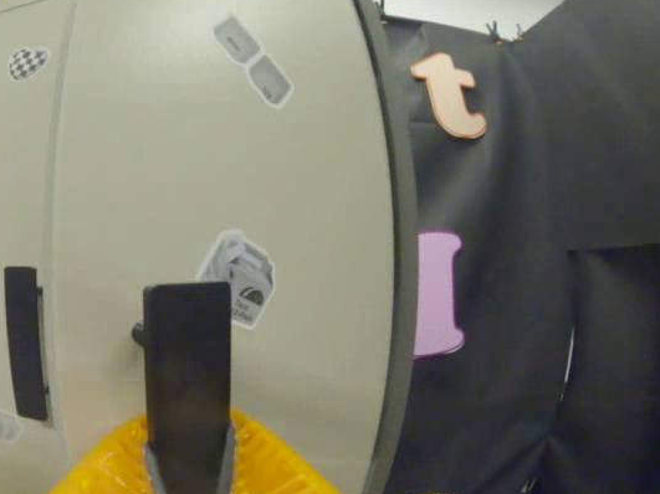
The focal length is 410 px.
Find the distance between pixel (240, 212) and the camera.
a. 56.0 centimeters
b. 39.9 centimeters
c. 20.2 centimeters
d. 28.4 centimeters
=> d
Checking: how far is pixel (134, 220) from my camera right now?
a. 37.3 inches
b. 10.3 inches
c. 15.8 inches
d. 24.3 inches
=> b
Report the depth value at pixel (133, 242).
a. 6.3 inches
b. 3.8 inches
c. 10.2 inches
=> c
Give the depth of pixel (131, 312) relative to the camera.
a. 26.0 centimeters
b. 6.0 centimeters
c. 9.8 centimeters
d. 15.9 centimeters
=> a
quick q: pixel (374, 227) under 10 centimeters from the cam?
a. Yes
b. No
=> b
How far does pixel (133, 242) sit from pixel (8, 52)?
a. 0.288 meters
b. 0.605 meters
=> a
